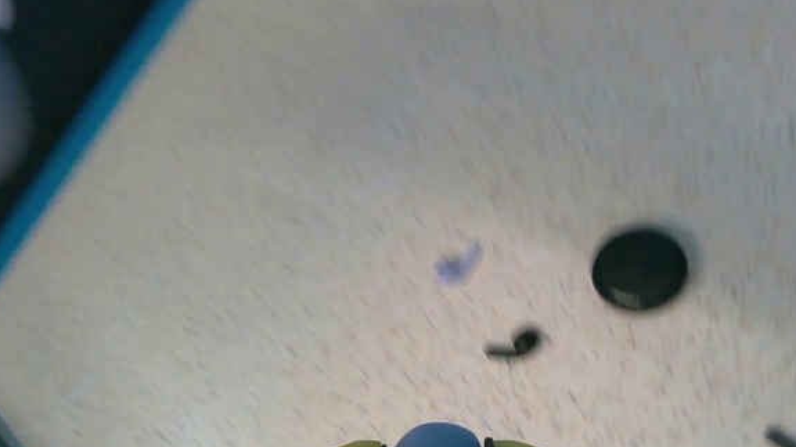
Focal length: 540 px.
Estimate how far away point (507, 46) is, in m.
0.40
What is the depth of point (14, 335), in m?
0.51
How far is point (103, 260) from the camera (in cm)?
49.9
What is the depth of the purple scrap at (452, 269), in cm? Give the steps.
True size: about 3.2 cm
Edge pixels: (437, 278), (481, 254)
Apparent size = sqrt((481 - 437)^2 + (278 - 254)^2) = 50 px
Distance from the camera = focal length * true size / apparent size = 540 * 3.2 / 50 = 34.6 cm
